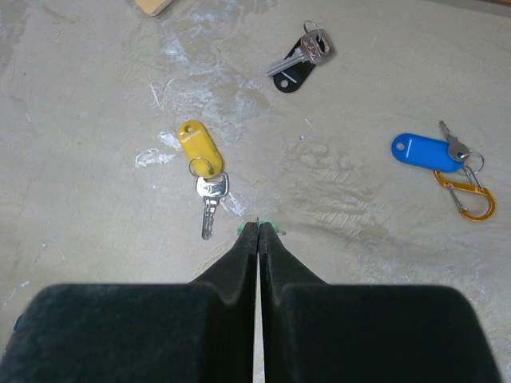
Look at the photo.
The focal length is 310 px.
[request] If the robot finishes with the blue-tagged key at pixel column 412, row 149 and moves on to the yellow-tagged key at pixel column 200, row 148, is its sideways motion in the image to the right or left?
[reply] left
[request] Tap the yellow-tagged key at pixel column 200, row 148 on its side farthest from the blue-tagged key at pixel column 412, row 149. Does it scoot right or left as the camera sees it?
[reply] right
